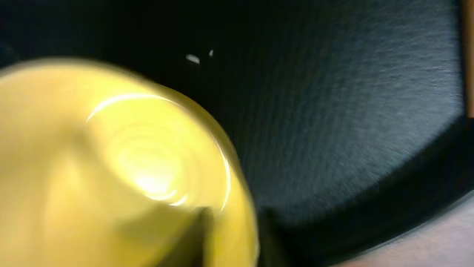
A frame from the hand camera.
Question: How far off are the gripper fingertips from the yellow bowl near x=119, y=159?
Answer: 2.9 inches.

